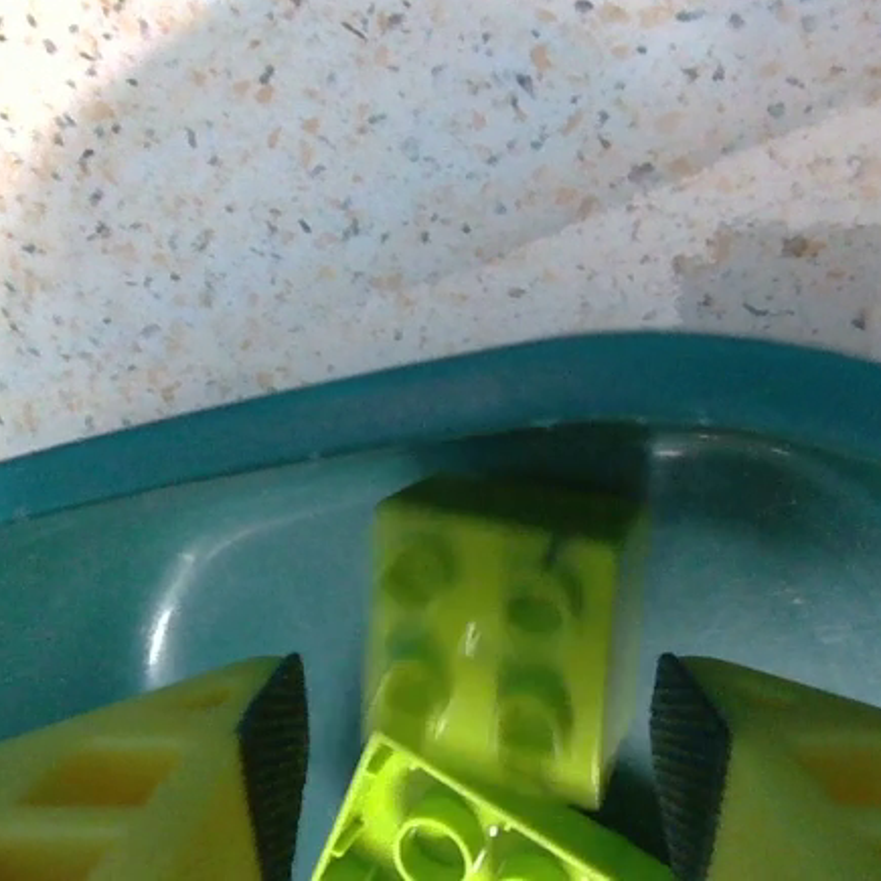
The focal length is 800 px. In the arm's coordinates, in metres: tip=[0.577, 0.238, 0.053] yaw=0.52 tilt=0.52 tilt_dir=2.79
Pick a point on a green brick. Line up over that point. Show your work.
Green brick: at (507, 626)
Where the gripper would land: (518, 652)
Offset right in the image ≈ -0.002 m
Offset up in the image ≈ 0.003 m
Image right, in the arm's axes = (cos(yaw), sin(yaw)) = (cos(0.52), sin(0.52)) = (0.868, 0.497)
Image up, in the arm's axes = (-sin(yaw), cos(yaw)) = (-0.497, 0.868)
Move = offset right × image right + offset up × image up = -0.002 × (0.868, 0.497) + 0.003 × (-0.497, 0.868) = (-0.003, 0.002) m
New position = tip + move = (0.577, 0.238) + (-0.003, 0.002) = (0.574, 0.240) m
Distance to move = √((-0.003)² + 0.002²) = 0.004 m
Lined up to begin with (within 0.02 m)? 0.004 < 0.02, so yes
